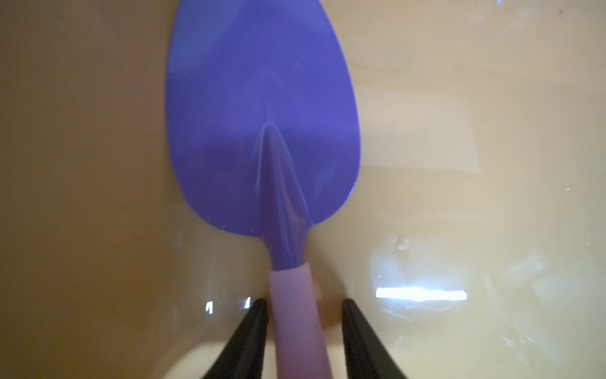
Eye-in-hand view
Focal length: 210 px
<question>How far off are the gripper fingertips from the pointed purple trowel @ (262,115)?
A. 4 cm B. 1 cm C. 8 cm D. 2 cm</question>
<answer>C. 8 cm</answer>
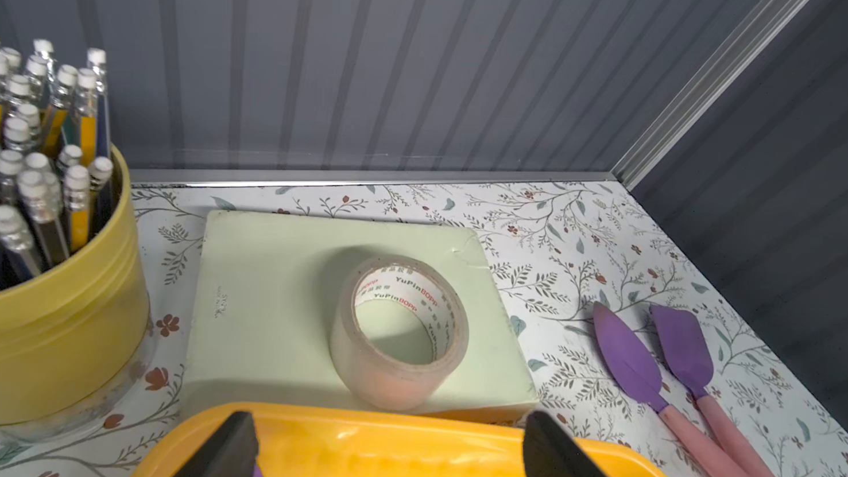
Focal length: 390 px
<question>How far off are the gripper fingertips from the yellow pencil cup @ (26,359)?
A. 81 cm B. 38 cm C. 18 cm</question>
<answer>C. 18 cm</answer>
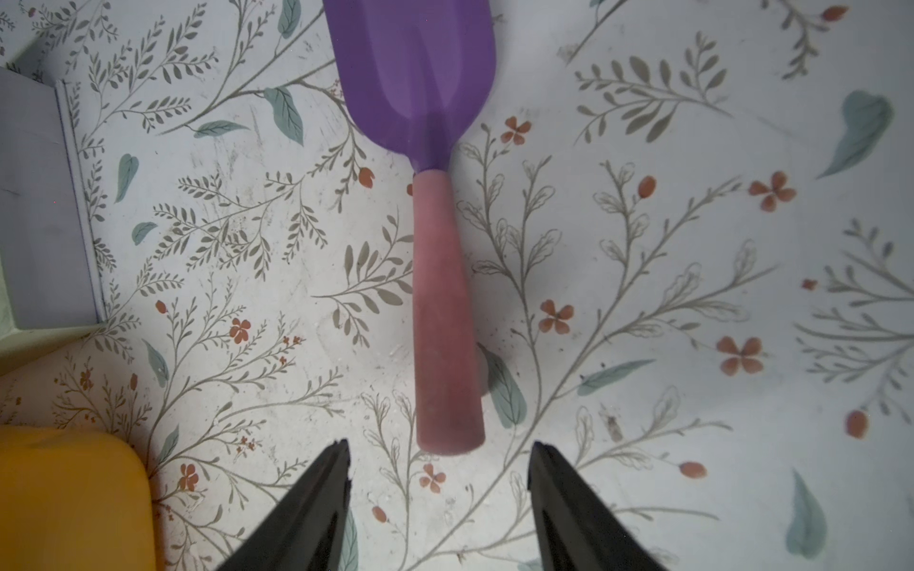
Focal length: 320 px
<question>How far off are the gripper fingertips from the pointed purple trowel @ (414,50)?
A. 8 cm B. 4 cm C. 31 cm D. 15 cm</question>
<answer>D. 15 cm</answer>
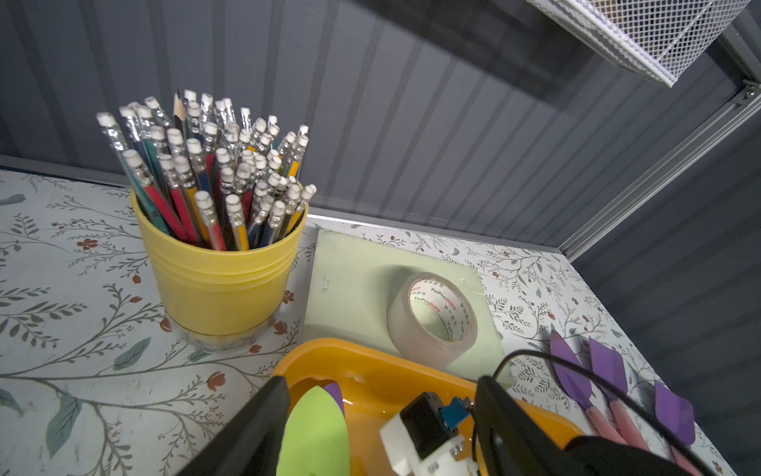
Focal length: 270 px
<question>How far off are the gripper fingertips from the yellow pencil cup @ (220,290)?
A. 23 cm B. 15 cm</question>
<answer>B. 15 cm</answer>
